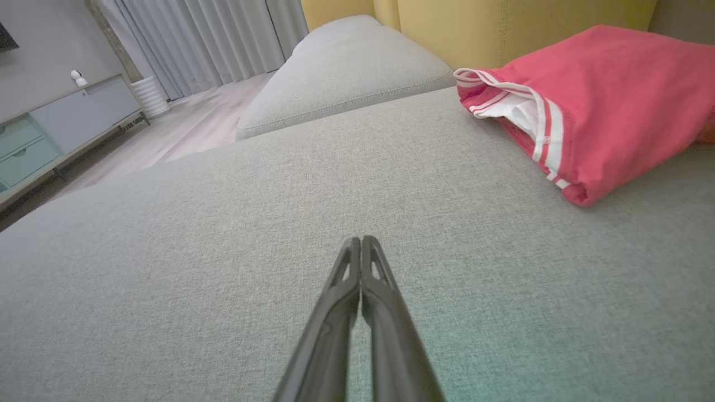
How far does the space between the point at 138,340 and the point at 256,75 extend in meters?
3.946

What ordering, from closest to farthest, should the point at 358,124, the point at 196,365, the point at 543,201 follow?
the point at 196,365, the point at 543,201, the point at 358,124

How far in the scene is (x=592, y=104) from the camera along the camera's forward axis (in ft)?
0.592

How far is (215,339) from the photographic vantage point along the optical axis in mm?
171

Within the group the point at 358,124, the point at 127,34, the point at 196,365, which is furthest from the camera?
the point at 127,34

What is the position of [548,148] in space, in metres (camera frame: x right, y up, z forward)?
(0.123, 0.049, 0.176)

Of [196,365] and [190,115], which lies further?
[190,115]

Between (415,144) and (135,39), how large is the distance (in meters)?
4.361

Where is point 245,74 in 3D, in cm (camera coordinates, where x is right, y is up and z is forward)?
(-141.0, 187.0, 342.7)

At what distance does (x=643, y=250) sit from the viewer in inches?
5.92

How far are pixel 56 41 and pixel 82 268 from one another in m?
3.388

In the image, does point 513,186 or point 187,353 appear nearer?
point 187,353

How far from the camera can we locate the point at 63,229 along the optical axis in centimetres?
33.5

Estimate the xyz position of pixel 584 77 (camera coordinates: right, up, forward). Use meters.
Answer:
(0.165, 0.106, 0.193)

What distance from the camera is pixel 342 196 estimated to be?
0.236m

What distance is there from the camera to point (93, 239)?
0.947 ft

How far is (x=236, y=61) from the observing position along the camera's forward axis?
3.340 m

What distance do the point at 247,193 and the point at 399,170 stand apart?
0.496 feet

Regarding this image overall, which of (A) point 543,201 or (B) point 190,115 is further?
(B) point 190,115

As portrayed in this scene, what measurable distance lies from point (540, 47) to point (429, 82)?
210mm

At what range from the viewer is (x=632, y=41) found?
204 mm

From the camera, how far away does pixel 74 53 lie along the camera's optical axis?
230.6 cm

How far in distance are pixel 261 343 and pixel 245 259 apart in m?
0.070
